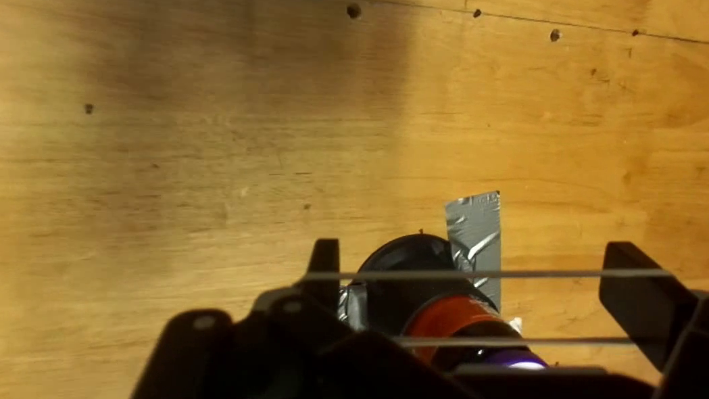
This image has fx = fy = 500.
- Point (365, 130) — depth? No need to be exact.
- 35 cm
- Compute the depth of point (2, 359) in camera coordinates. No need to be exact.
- 32 cm
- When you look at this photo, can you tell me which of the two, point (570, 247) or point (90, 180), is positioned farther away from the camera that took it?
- point (570, 247)
